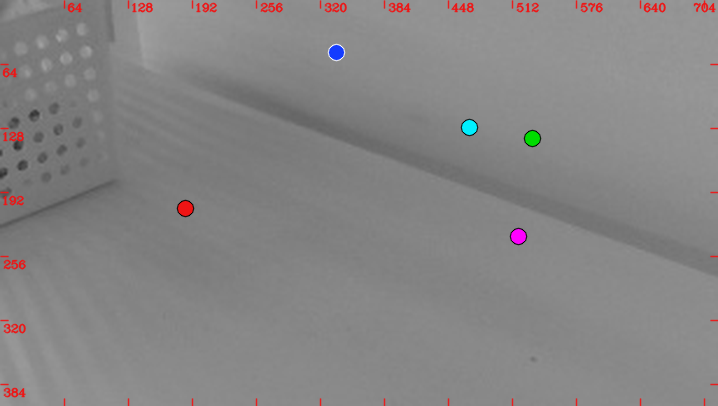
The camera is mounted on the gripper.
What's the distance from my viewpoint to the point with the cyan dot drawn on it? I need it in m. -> 0.779 metres
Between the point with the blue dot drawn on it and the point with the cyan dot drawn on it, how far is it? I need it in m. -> 0.129 metres
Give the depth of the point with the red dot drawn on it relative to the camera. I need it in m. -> 0.726 metres
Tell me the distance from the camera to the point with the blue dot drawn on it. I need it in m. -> 0.835 metres
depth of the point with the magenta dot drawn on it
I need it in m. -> 0.697 metres
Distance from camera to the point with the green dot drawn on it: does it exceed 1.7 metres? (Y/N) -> N
